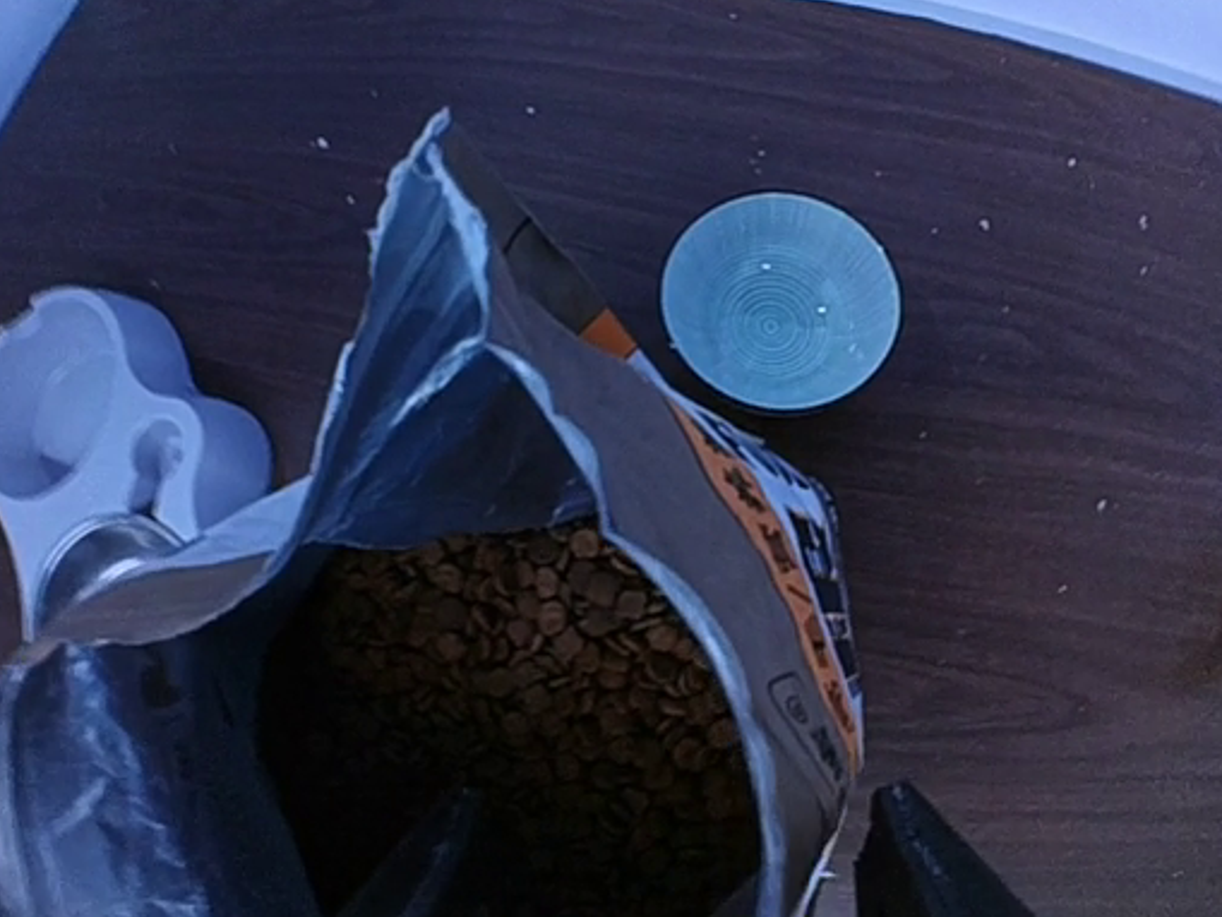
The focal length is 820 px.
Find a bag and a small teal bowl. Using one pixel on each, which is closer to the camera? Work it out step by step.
Bag: pixel (498, 406), depth ≈ 14.0 cm
Small teal bowl: pixel (781, 294), depth ≈ 39.6 cm
Depths: 14.0 < 39.6
Closer: bag
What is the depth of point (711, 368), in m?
0.37
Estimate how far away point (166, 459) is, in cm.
36.2
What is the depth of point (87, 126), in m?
0.50
